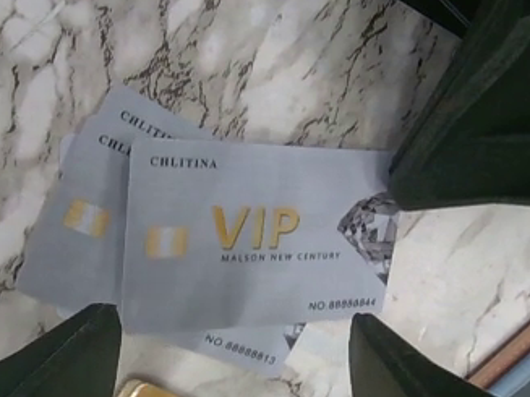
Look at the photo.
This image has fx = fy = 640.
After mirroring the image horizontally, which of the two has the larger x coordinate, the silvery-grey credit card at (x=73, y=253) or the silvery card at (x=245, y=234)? the silvery-grey credit card
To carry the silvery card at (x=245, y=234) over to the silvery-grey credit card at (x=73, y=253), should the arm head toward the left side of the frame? yes
